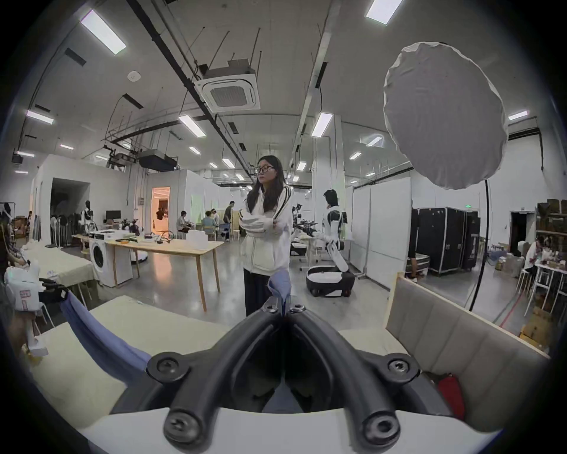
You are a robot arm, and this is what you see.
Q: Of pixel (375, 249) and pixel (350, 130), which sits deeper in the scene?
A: Pixel (350, 130).
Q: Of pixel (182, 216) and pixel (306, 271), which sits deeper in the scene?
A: Pixel (182, 216).
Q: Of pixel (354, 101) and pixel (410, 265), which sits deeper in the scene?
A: Pixel (354, 101).
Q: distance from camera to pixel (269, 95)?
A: About 4.27 meters.
